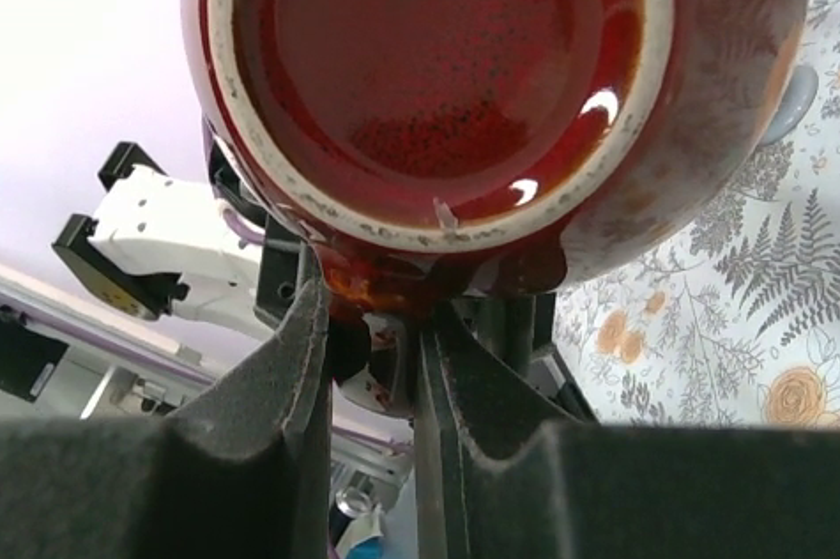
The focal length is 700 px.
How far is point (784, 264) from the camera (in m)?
0.427
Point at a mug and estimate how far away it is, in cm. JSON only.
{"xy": [494, 6], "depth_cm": 8.6}
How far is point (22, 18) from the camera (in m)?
0.796
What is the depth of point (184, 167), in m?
0.853
